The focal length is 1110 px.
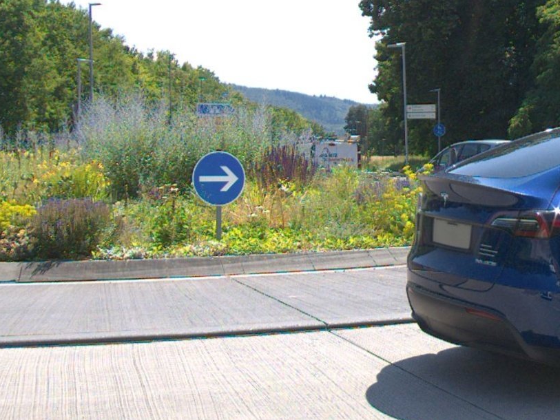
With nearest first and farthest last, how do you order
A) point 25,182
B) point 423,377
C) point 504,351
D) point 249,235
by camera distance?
point 504,351 → point 423,377 → point 249,235 → point 25,182

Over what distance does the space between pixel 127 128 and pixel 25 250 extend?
482 centimetres

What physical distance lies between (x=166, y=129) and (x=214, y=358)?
28.8ft

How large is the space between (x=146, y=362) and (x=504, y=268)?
2749 millimetres

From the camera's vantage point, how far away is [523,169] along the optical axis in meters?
6.24

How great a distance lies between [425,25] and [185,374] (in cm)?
5032

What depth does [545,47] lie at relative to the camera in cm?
5180

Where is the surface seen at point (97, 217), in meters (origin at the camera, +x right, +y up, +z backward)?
(-1.85, -0.07, -11.68)

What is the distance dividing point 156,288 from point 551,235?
5345 millimetres

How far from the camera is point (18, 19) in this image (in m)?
73.9

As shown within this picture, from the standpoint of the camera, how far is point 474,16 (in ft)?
215

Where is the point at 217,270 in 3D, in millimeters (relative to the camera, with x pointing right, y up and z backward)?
(-627, -588, -11497)

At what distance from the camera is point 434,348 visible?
20.8 ft

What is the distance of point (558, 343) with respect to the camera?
6.07 meters

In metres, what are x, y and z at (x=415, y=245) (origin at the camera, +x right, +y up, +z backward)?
(0.80, -0.20, -6.58)

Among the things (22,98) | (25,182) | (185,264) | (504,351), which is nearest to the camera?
(504,351)

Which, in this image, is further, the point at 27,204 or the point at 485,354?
the point at 27,204

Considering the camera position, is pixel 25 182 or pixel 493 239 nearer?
pixel 493 239

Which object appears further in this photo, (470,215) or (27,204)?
(27,204)

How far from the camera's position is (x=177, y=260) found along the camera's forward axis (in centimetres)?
1163

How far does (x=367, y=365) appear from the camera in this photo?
7.37 metres

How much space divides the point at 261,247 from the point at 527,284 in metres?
6.30

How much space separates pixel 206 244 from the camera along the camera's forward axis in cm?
1231
